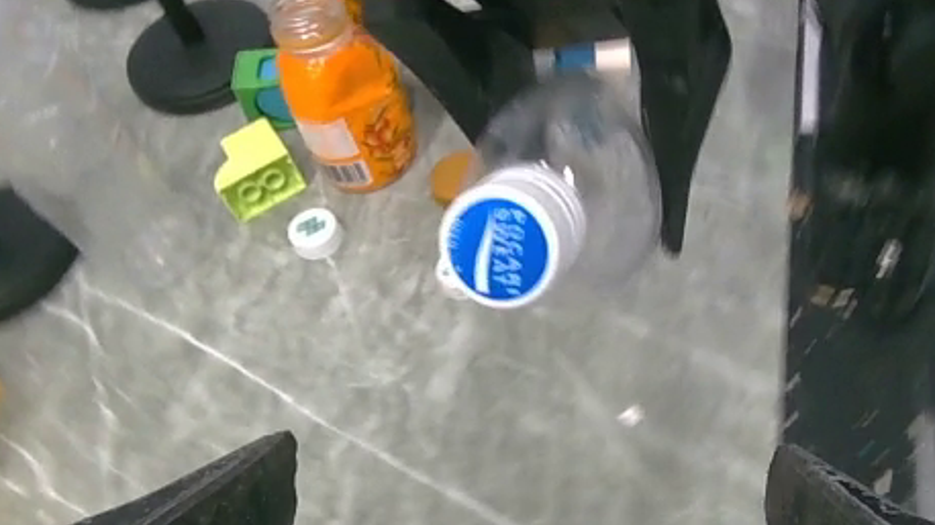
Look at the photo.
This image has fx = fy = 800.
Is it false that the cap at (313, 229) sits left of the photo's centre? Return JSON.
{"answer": "no"}
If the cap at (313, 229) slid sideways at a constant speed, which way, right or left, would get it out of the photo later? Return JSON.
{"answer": "right"}
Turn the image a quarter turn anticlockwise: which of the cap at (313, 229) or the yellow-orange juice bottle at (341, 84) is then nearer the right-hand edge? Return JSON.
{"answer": "the cap"}
